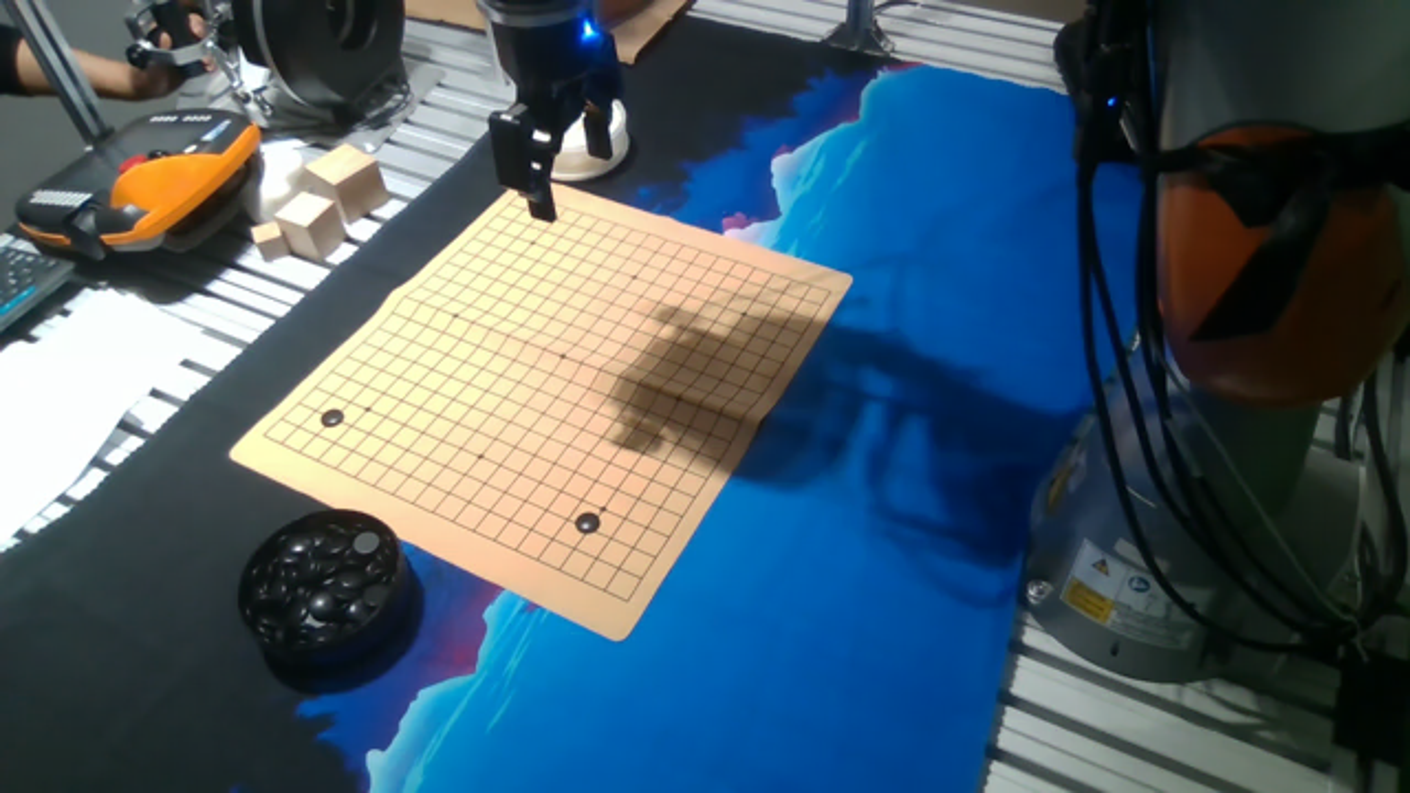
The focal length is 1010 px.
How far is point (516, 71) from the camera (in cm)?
72.5
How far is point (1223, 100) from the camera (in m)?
0.472
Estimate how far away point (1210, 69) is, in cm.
47.3
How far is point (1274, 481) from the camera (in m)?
0.644
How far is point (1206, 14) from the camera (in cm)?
46.6
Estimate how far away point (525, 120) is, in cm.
72.4
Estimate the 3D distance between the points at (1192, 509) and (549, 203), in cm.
50.9
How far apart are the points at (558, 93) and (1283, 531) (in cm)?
58.4
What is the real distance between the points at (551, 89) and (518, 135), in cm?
4.9
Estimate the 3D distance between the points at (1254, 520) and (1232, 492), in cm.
2.4
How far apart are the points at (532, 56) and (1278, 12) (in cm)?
46.3
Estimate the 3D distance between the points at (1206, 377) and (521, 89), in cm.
49.3
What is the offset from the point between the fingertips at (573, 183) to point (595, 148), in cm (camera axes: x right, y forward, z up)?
1.6, 2.1, 3.4
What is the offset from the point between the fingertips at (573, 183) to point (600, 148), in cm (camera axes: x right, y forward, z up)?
2.0, 1.8, 3.4
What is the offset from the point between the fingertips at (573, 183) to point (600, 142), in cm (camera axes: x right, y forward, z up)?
2.0, 1.3, 3.8
